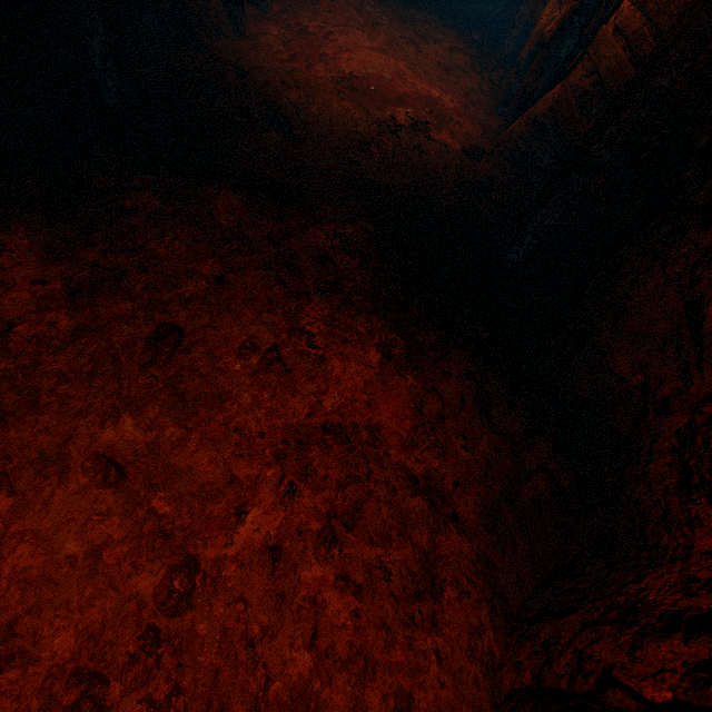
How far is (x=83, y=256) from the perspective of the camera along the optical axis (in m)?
2.47

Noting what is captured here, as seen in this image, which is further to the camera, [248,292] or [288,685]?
[248,292]

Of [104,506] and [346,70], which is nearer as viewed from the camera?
[104,506]

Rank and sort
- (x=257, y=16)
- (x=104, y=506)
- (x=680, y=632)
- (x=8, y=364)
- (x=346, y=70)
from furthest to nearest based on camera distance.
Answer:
(x=257, y=16), (x=346, y=70), (x=8, y=364), (x=104, y=506), (x=680, y=632)

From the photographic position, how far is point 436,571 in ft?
6.79

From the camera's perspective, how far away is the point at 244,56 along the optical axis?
4625mm

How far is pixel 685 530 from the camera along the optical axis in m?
1.90

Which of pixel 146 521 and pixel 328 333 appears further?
pixel 328 333

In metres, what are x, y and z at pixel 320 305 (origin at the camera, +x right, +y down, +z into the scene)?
(-0.26, -0.38, 2.66)

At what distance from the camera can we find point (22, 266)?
7.60 ft

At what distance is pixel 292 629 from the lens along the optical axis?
5.84 feet

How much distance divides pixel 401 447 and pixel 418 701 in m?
1.25

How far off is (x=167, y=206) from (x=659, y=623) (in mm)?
3874

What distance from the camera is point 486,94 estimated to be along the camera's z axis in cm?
641

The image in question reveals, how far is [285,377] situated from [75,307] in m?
1.42

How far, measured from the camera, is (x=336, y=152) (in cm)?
410

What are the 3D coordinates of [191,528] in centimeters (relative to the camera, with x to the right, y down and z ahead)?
(-87, 92, 190)

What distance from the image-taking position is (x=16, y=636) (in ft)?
5.05

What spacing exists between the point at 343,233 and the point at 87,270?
6.24 feet

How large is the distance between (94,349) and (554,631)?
10.0ft

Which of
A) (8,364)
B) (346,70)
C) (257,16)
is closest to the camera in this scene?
(8,364)

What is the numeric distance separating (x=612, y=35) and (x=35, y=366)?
19.4 feet

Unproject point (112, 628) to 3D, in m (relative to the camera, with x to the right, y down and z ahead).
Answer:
(-1.11, 1.24, 1.62)
